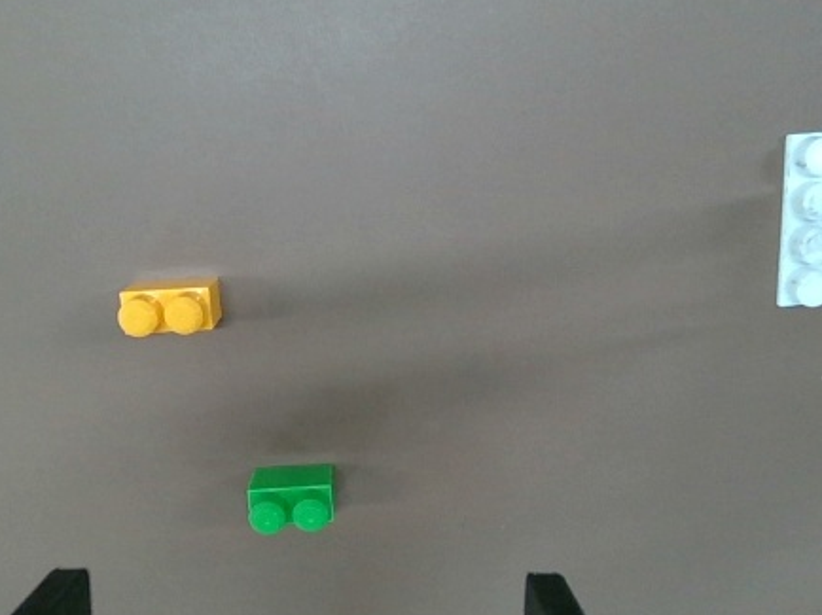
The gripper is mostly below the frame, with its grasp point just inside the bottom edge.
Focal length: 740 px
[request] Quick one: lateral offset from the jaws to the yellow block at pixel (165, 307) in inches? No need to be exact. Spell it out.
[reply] five inches to the left
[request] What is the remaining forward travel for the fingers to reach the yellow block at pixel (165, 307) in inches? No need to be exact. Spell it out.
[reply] thirteen inches
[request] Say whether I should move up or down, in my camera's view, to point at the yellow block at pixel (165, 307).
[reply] up
